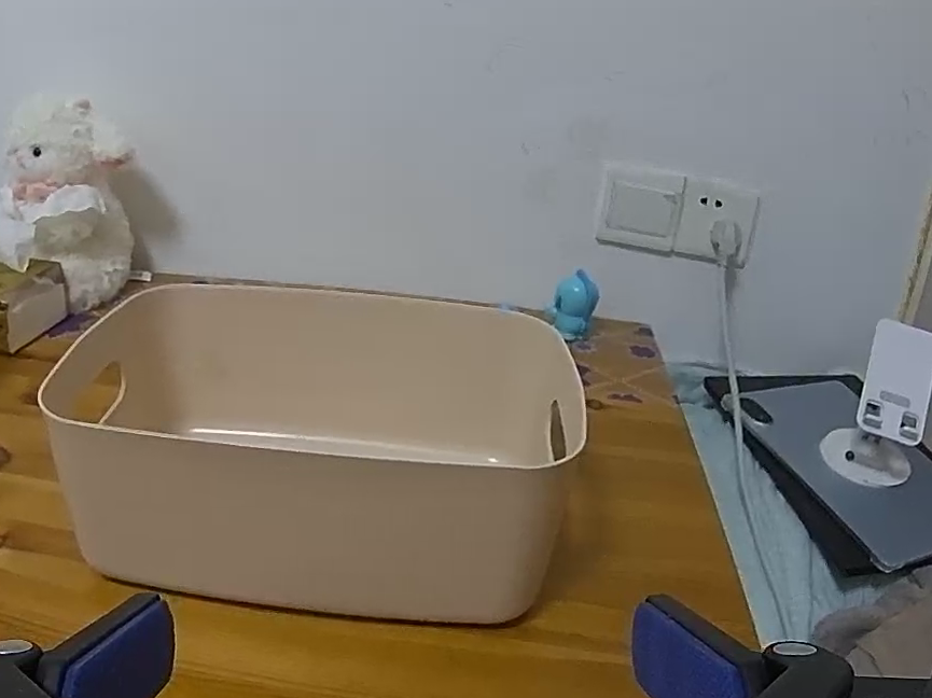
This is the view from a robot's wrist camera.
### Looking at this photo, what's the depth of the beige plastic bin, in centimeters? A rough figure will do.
40 centimeters.

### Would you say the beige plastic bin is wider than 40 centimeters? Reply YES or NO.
NO.

